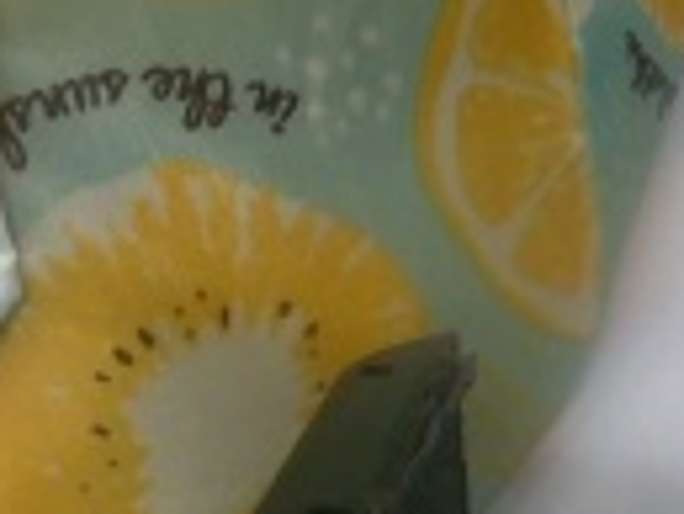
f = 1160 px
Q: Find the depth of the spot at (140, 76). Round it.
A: 11 centimeters
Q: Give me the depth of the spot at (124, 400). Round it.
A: 10 centimeters
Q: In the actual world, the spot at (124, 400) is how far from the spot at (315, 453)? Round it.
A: 3 centimeters
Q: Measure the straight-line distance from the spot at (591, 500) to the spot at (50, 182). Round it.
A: 7 centimeters
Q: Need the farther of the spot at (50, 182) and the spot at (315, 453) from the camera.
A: The spot at (50, 182)
